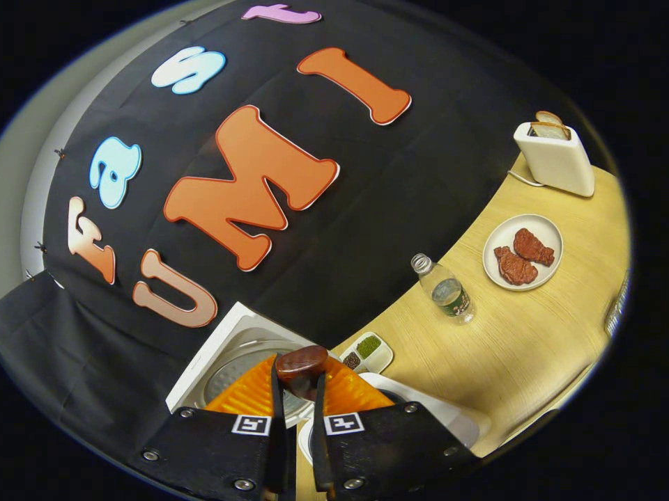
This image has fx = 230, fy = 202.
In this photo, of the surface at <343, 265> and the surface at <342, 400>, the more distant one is the surface at <343, 265>.
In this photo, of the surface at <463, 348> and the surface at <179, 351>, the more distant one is the surface at <179, 351>.
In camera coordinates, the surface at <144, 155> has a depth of 37.3 cm.
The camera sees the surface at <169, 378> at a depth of 55.3 cm.
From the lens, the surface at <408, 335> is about 49.7 cm away.
